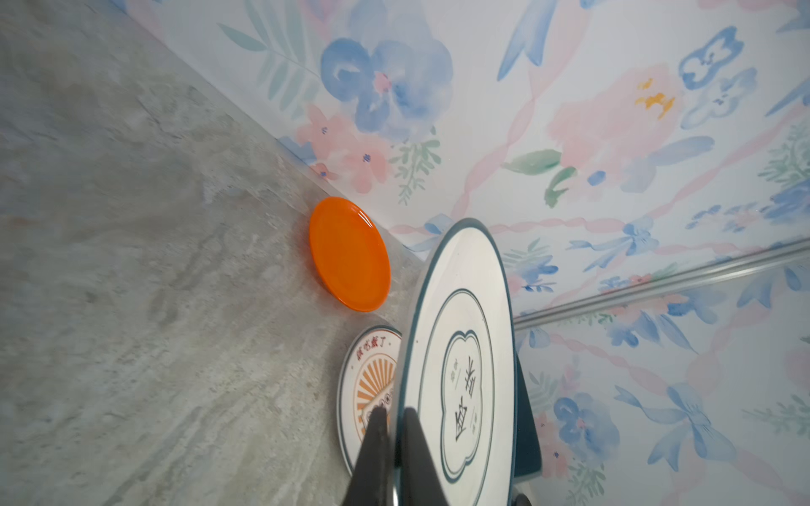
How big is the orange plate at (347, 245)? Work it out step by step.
True size ≈ 14.9 cm
Edge pixels: (327, 198), (372, 310)
Apparent size = sqrt((372 - 327)^2 + (310 - 198)^2) = 121 px
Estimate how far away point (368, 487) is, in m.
0.060
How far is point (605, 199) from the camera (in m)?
0.509
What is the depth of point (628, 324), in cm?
75.9
